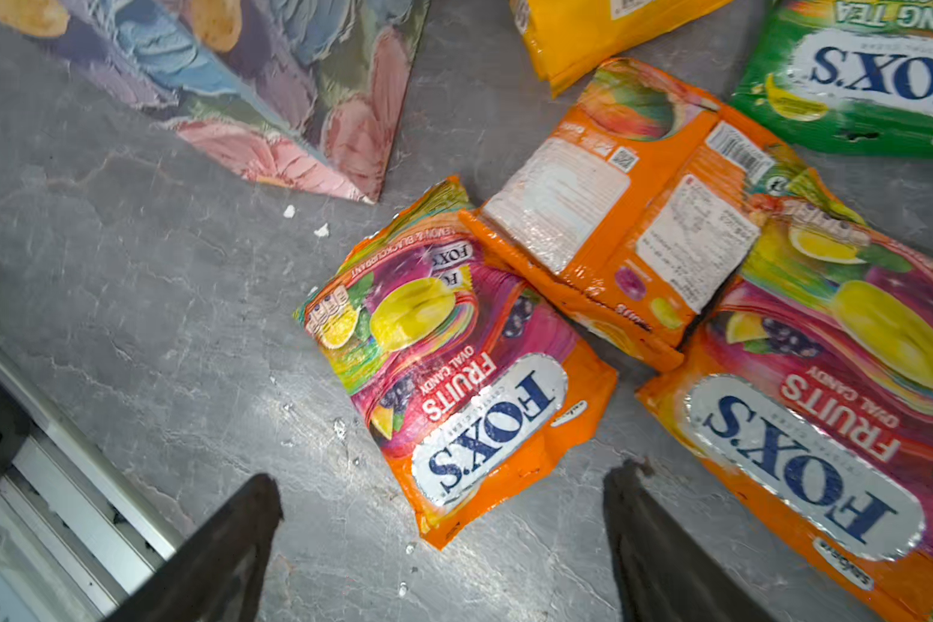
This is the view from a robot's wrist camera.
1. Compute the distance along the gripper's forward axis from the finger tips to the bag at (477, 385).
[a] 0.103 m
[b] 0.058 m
[a] 0.103 m
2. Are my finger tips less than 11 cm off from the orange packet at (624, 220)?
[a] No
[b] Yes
[a] No
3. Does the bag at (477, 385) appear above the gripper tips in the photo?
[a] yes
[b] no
[a] yes
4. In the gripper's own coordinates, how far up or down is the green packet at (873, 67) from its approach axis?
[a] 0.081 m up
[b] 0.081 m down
[a] 0.081 m up
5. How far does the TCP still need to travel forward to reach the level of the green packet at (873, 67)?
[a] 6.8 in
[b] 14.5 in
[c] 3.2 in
[a] 6.8 in
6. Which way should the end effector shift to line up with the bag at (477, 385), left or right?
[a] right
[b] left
[a] right
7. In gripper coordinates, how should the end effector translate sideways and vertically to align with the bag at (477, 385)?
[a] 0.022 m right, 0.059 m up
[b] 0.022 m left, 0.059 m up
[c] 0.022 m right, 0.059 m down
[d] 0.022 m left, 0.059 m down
[c] 0.022 m right, 0.059 m down
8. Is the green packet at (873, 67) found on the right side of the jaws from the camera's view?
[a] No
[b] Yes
[b] Yes
